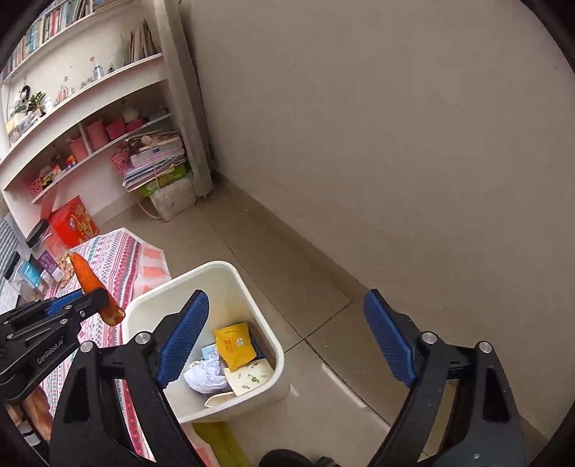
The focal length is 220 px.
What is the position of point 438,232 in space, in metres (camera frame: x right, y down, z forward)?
(0.225, -0.004, 0.277)

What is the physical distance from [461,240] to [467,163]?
0.365 ft

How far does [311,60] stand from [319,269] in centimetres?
52.8

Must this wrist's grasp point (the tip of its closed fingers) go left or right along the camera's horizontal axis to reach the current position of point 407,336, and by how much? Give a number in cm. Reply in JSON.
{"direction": "right", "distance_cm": 4.4}

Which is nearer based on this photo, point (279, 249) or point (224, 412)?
point (224, 412)

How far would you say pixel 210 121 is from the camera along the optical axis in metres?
0.850

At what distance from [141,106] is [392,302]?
133.9cm

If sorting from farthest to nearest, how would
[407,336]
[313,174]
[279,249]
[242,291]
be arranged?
[279,249] > [313,174] > [242,291] > [407,336]

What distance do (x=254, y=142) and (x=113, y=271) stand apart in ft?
1.702

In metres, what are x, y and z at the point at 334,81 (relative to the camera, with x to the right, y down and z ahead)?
(0.078, -0.255, 0.297)

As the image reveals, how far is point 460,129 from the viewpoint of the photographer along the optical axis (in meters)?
0.183

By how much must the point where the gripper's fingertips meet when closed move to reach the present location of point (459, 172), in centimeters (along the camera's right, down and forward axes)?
(21.8, -11.6, 8.1)

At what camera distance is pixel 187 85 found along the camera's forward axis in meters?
0.701

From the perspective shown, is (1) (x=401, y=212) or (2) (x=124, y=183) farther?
(2) (x=124, y=183)

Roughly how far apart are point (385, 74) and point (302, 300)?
540mm

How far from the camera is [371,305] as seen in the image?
3.79 inches

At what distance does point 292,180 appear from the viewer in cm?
55.2

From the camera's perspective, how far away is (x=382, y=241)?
1.278ft

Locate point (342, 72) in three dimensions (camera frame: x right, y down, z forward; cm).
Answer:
(8.7, -25.9, 27.6)

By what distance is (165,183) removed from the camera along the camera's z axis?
2.844 ft

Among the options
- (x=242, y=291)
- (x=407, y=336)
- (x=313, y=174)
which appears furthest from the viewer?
(x=313, y=174)

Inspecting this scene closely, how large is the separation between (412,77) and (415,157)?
0.114 m

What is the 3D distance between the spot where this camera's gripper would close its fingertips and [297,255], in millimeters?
570

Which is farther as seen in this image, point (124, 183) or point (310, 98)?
point (124, 183)

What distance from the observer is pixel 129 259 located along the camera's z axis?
0.439 meters

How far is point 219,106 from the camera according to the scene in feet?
2.304

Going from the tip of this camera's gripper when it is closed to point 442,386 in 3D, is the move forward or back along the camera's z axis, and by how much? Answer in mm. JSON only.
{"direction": "back", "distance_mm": 87}
